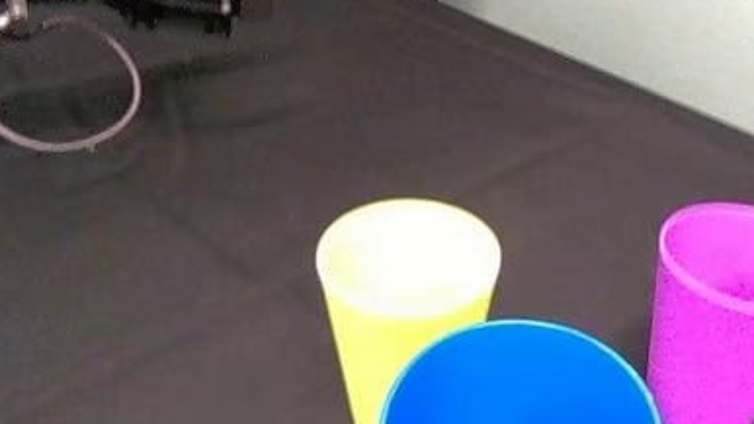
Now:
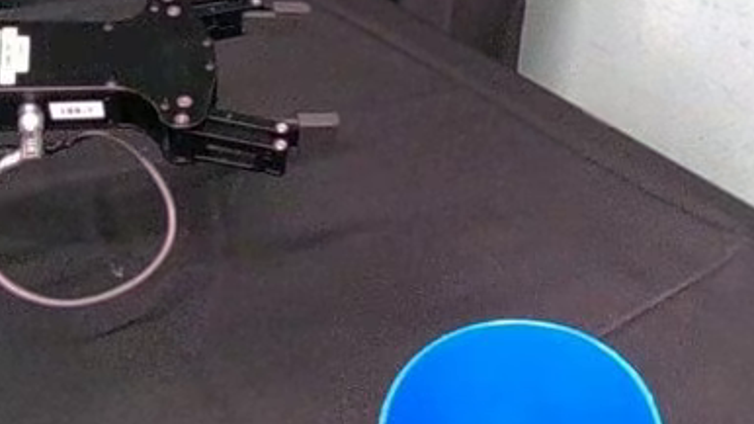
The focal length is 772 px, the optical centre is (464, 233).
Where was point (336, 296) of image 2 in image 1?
[281, 155]
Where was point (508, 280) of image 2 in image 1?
[427, 139]
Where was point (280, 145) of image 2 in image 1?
[225, 9]
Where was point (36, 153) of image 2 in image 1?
[21, 15]
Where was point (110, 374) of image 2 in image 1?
[91, 213]
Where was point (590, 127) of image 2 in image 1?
[498, 35]
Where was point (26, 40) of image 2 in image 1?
out of view
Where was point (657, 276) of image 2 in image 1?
[552, 132]
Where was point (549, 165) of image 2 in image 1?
[462, 61]
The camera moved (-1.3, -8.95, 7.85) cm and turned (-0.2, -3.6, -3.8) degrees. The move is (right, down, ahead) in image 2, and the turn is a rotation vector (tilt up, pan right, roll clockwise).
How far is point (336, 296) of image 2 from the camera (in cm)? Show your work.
Same point in image 1: (281, 155)
Lens distortion: small
Without the rotation = (281, 155) rotated by (0.2, 3.6, 3.8) degrees = (337, 143)
Disparity in y = 143 - 296 = -153 px
Pixels from centre = 143 - 233 = -90 px
Depth = (focal length * move down - pixels from centre * move ahead) / disparity = (772 * (-8.95) - (-90) * 7.85) / (-153) = (-6909.4 - (-706.5)) / (-153) = -6202.9 / (-153) = 40.5 cm
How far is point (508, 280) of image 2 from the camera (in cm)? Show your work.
Same point in image 1: (427, 139)
Lens distortion: small
Without the rotation = (427, 139) rotated by (0.2, 3.6, 3.8) degrees = (482, 136)
Disparity in y = 136 - 280 = -144 px
Pixels from centre = 136 - 233 = -97 px
Depth = (focal length * move down - pixels from centre * move ahead) / disparity = (772 * (-8.95) - (-97) * 7.85) / (-144) = (-6909.4 - (-761.45)) / (-144) = -6147.95 / (-144) = 42.7 cm
